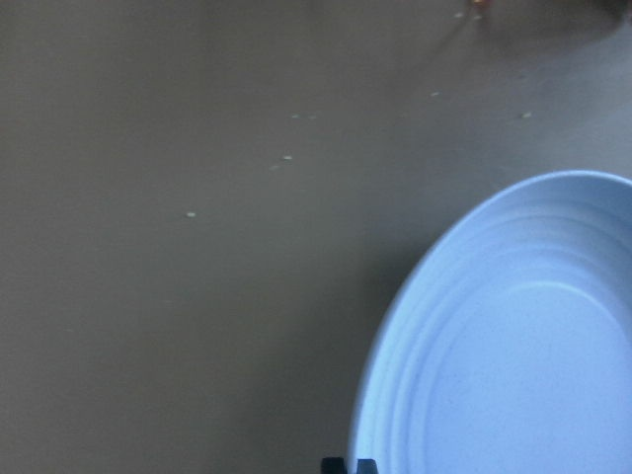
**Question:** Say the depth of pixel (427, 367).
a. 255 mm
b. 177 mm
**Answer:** b. 177 mm

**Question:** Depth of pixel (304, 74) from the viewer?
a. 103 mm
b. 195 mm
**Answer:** b. 195 mm

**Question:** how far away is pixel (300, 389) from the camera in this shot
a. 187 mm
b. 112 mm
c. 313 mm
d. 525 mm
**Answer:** a. 187 mm

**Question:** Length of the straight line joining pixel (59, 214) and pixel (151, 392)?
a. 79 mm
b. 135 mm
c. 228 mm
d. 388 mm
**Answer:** a. 79 mm

